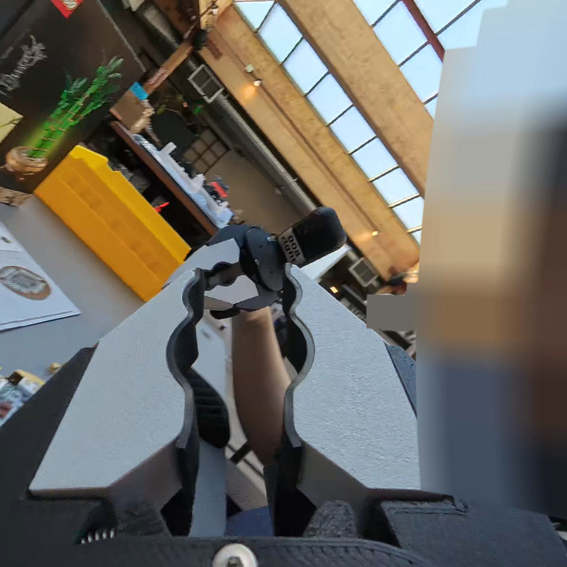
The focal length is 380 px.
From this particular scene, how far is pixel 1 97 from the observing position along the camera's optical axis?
366 mm

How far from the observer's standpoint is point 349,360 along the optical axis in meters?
0.09

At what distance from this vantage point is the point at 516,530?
2.35 inches

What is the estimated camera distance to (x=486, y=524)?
60 mm

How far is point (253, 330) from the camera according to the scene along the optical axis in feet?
1.57

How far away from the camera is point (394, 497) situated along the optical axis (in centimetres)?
6.3

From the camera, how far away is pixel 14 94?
14.79 inches

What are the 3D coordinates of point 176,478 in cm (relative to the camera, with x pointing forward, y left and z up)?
(6.9, 2.1, -3.8)

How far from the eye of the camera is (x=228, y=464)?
603 millimetres

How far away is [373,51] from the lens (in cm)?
454.5
